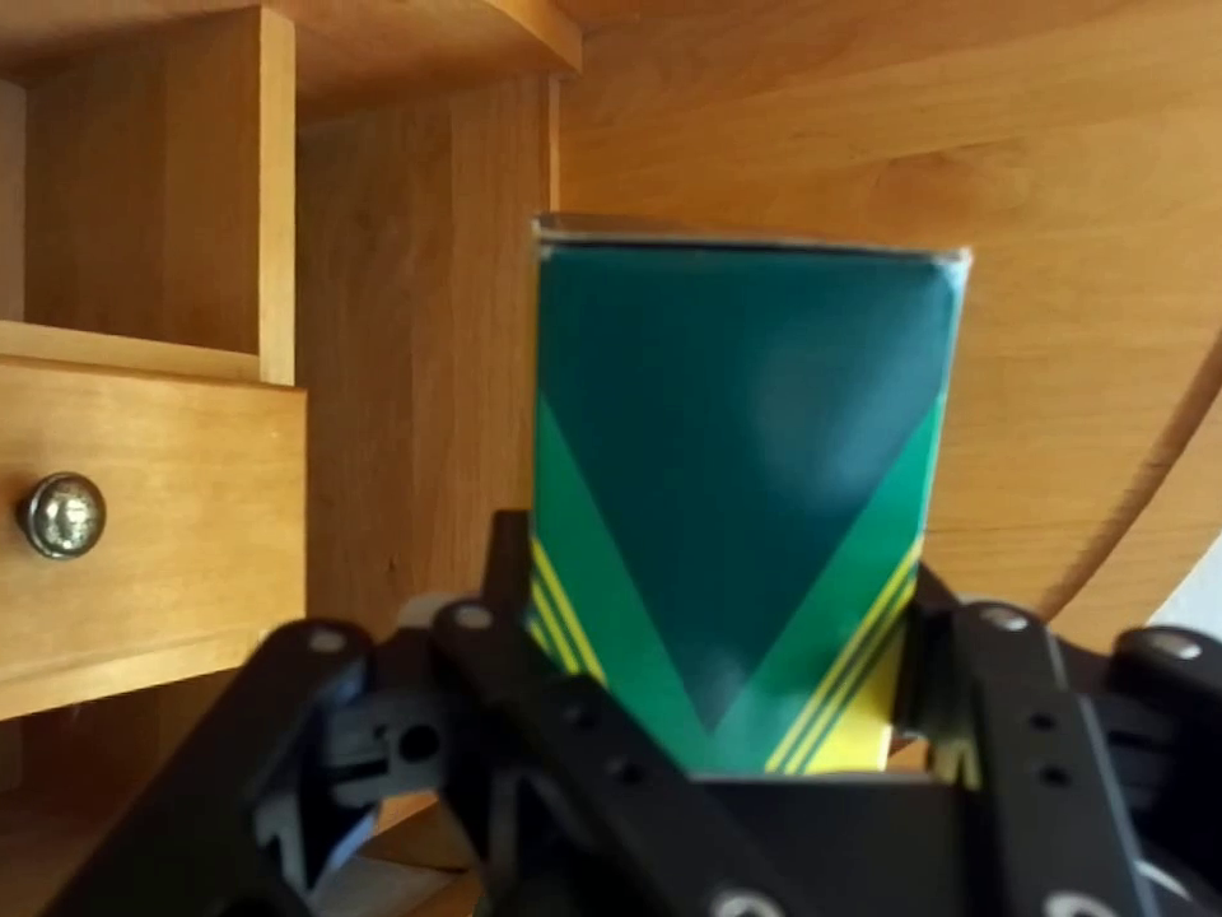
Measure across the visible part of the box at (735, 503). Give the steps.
Physical span ≈ 5.3 cm
Opposite edges: (535, 488), (924, 518)
Apparent span = sqrt((924 - 535)^2 + (518 - 488)^2) = 390 px
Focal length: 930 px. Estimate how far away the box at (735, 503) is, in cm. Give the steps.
Depth = focal length * physical span / apparent span = 930 * 5.3 / 390 = 12.6 cm
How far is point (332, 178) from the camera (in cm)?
44.7
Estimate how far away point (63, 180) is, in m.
0.39
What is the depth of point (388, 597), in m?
0.43
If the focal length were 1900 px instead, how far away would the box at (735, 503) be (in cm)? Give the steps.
Depth = focal length * physical span / apparent span = 1900 * 5.3 / 390 = 25.8 cm
